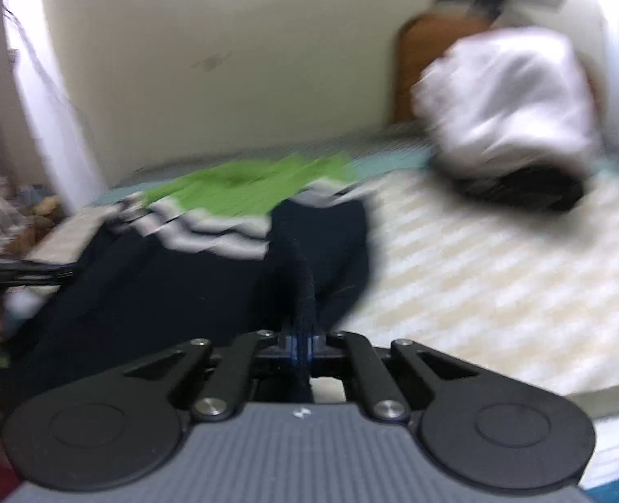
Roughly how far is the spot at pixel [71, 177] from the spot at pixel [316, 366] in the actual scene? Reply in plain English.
My estimate is 880 mm.
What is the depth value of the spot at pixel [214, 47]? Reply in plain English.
Looks like 417 mm.
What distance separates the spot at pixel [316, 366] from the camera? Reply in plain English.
The spot at pixel [316, 366] sits about 98 mm away.
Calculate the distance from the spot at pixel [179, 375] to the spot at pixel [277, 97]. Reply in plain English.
Best guess: 477 mm.
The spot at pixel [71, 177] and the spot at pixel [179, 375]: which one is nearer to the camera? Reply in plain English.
The spot at pixel [179, 375] is in front.
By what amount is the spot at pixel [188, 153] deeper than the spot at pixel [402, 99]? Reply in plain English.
Approximately 174 mm.
